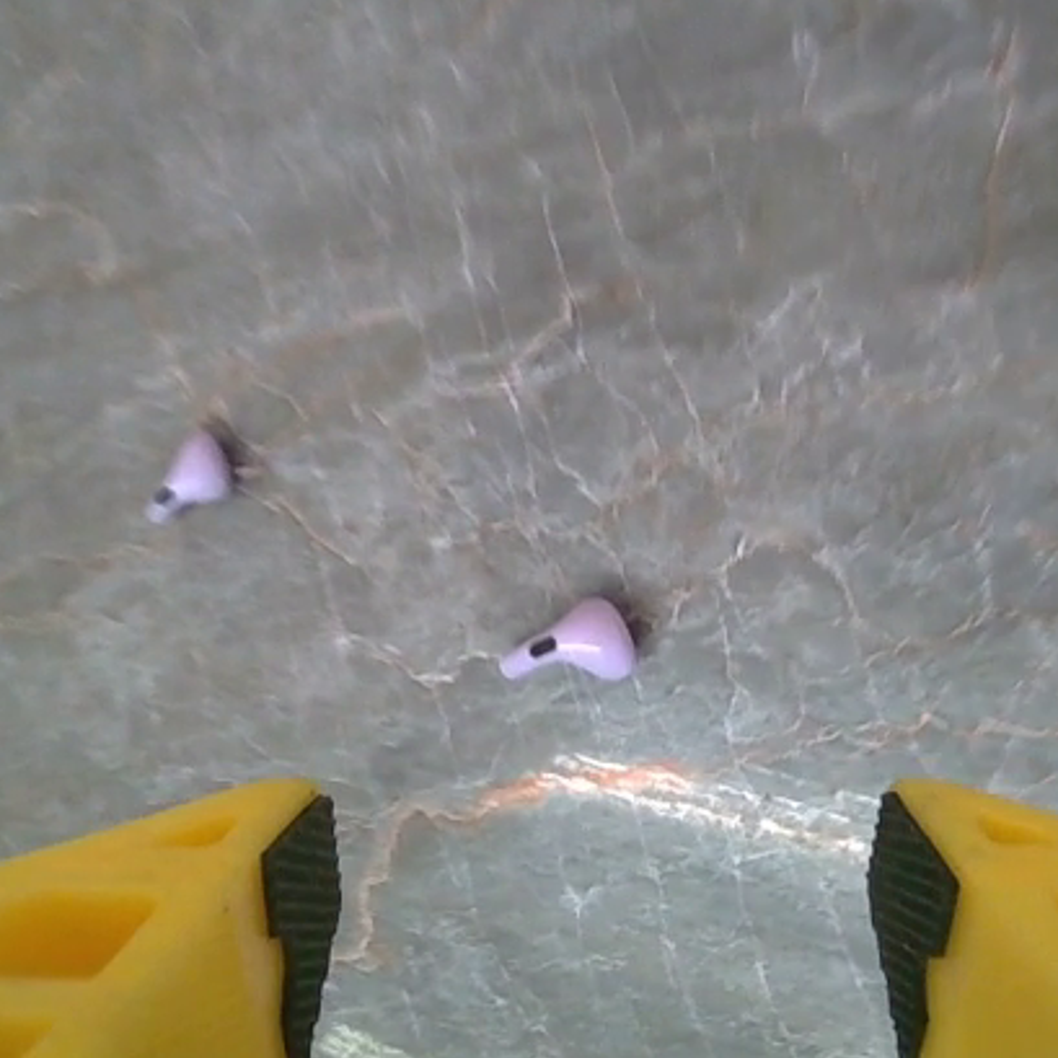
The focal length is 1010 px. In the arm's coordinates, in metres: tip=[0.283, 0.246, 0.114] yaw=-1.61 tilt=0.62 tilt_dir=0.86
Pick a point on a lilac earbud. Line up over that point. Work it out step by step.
Lilac earbud: at (203, 477)
Going straight down, the gripper lands at: (874, 603)
Error right in the image ≈ -0.157 m
Error up in the image ≈ 0.015 m
Image right, in the arm's axes = (cos(yaw), sin(yaw)) = (cos(-1.61), sin(-1.61)) = (-0.039, -0.999)
Image up, in the arm's axes = (-sin(yaw), cos(yaw)) = (0.999, -0.039)
Move = error right * image right + error up * image up = -0.157 * (-0.039, -0.999) + 0.015 * (0.999, -0.039) = (0.021, 0.156) m
Goal = tip + move = (0.283, 0.246) + (0.021, 0.156) = (0.304, 0.402) m
Distance to move = sqrt(0.021^2 + 0.156^2) = 0.157 m
Lined up before the move (within 0.02 m)? 0.157 >= 0.02, so no
